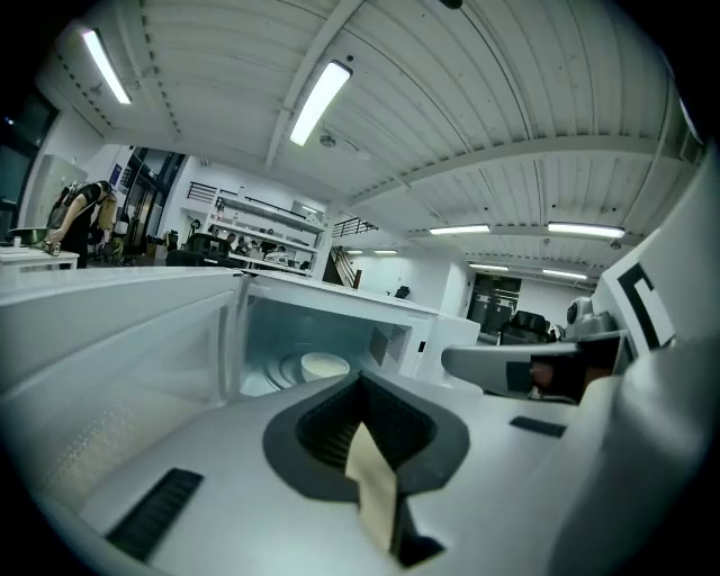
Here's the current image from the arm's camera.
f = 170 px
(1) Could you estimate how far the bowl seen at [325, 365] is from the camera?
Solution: Looks like 0.34 m.
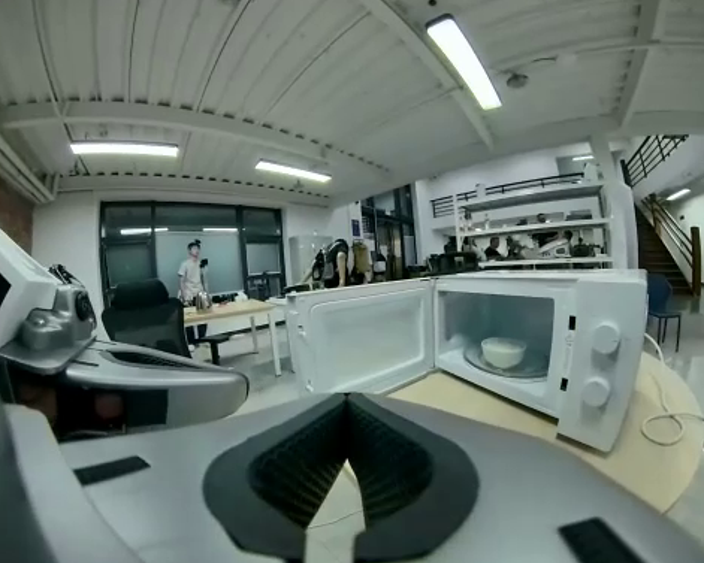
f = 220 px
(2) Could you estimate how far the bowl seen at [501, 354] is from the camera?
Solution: Looks like 0.43 m.
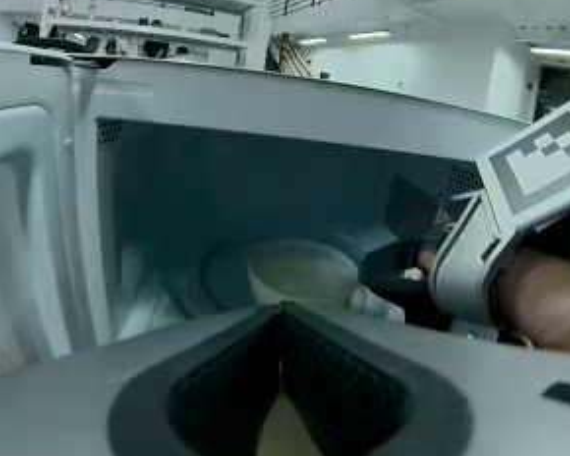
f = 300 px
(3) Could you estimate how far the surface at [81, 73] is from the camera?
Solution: Looks like 0.13 m.
